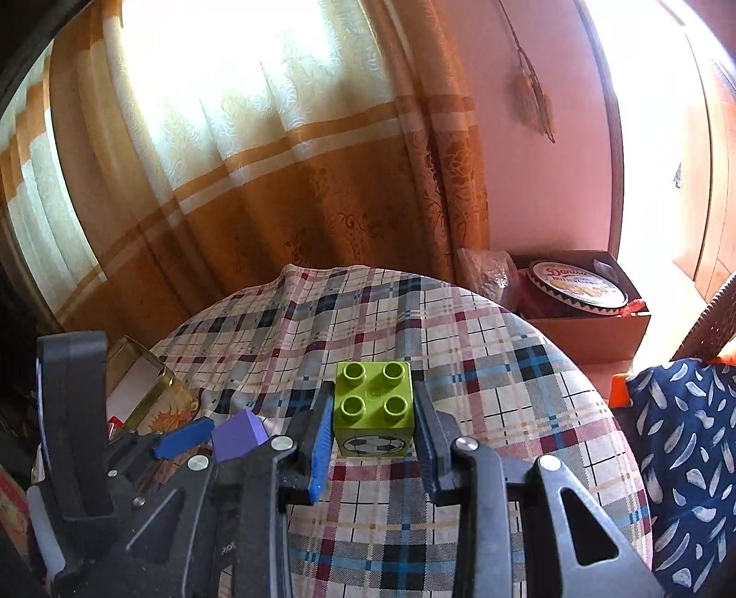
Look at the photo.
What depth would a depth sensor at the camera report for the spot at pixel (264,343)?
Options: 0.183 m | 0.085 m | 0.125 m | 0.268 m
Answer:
0.268 m
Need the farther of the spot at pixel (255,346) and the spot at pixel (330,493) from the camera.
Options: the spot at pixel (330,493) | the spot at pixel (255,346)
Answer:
the spot at pixel (255,346)
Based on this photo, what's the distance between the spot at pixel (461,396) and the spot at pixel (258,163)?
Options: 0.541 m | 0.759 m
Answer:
0.541 m
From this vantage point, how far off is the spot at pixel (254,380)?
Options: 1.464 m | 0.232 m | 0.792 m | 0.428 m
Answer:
0.232 m
